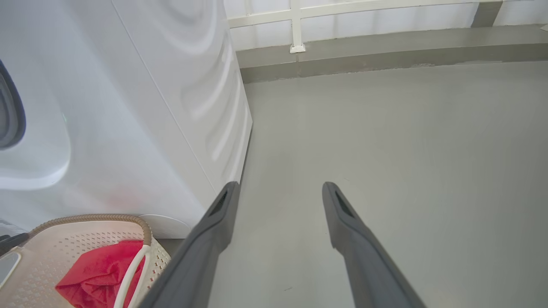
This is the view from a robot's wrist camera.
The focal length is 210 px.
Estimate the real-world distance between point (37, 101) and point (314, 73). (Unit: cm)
Just about 82.3 centimeters.
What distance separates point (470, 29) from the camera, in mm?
Roughly 853 millimeters from the viewpoint.
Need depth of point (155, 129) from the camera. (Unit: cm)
I'd say 23.5 centimeters.
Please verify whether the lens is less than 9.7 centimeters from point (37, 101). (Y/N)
N
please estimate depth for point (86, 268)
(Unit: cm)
35.3 centimeters or so.
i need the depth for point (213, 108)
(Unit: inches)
Point (213, 108) sits about 15.2 inches away.
